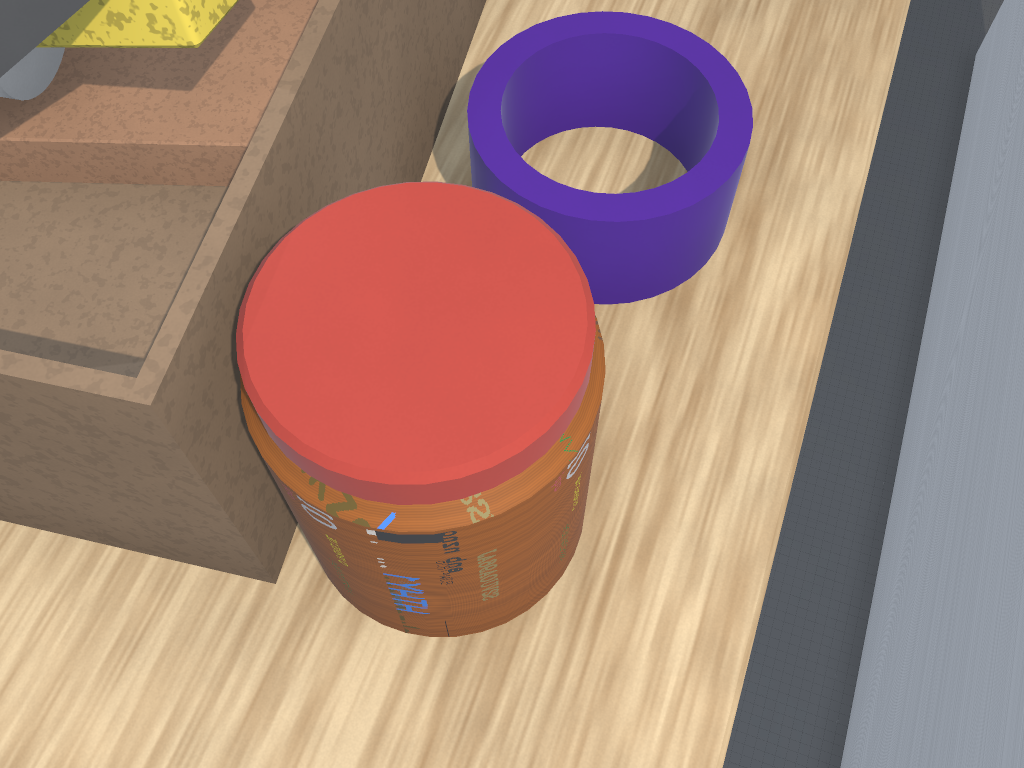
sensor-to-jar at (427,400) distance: 21 cm
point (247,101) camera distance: 37 cm
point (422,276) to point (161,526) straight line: 12 cm
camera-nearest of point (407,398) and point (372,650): point (407,398)
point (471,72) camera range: 42 cm
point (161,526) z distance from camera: 28 cm
